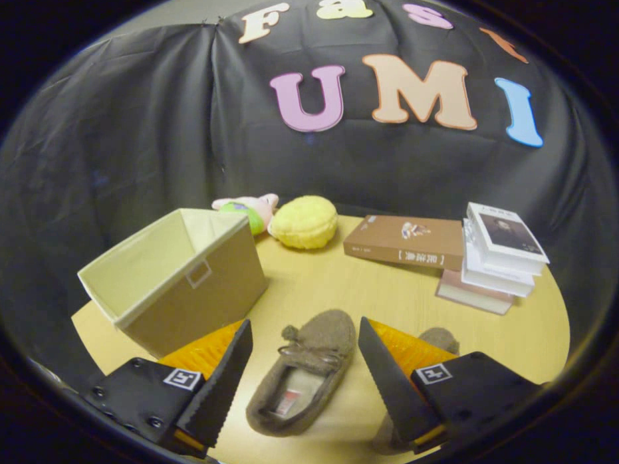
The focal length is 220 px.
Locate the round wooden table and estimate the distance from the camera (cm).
(356, 290), 38.5 cm
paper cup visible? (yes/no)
No
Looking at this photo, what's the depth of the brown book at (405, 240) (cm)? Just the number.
42.8
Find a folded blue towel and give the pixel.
No folded blue towel in view
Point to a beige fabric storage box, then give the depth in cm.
(179, 280), 21.3 cm
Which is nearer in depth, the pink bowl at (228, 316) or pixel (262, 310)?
No pink bowl in view
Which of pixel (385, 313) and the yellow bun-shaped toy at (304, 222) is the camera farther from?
yellow bun-shaped toy at (304, 222)
